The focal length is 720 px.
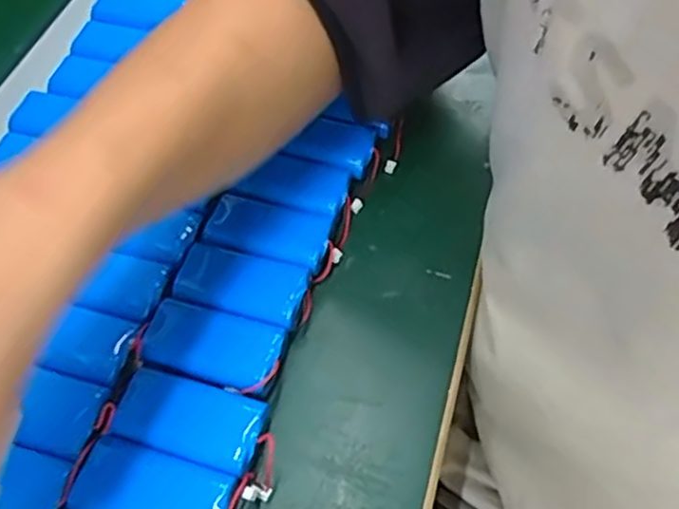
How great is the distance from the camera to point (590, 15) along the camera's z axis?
0.233m

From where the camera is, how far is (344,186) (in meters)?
0.415

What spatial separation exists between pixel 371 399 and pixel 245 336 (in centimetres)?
7.1

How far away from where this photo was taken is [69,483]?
319 millimetres

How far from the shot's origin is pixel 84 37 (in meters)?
0.489

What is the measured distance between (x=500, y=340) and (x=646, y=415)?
0.302ft

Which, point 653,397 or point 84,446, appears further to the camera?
point 84,446

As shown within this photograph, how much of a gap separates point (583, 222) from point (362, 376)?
0.144 m

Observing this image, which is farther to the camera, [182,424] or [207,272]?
[207,272]

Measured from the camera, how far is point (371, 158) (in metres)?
0.430

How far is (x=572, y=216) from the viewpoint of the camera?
0.891ft

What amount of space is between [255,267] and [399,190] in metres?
0.105

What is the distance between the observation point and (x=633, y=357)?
0.885 ft

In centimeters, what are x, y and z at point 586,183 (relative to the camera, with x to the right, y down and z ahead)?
(8.9, -2.6, 25.9)

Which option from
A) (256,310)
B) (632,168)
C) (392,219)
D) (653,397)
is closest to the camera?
(632,168)

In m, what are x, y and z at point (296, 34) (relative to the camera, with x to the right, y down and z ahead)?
(-0.020, -0.101, 0.332)

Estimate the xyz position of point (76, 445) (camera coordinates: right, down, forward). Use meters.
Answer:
(-0.119, 0.087, 0.329)

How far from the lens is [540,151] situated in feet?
0.893

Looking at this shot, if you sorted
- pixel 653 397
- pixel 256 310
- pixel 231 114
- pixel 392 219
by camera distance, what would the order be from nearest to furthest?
pixel 653 397 → pixel 231 114 → pixel 256 310 → pixel 392 219

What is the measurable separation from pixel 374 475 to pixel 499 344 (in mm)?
90

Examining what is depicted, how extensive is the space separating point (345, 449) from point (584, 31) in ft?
0.701

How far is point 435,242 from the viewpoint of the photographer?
1.369ft

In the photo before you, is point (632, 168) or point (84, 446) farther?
point (84, 446)
